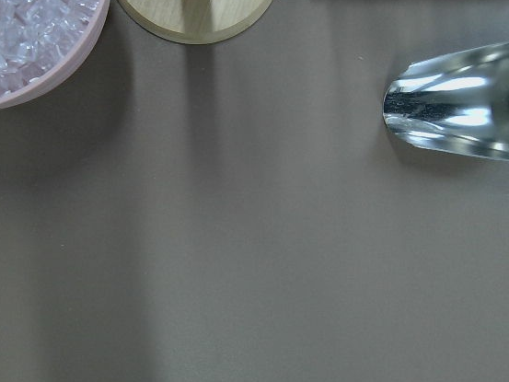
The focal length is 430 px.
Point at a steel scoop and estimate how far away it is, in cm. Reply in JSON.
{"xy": [446, 104], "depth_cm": 35.3}
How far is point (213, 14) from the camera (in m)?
0.357
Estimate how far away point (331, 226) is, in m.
0.364
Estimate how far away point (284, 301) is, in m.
0.359
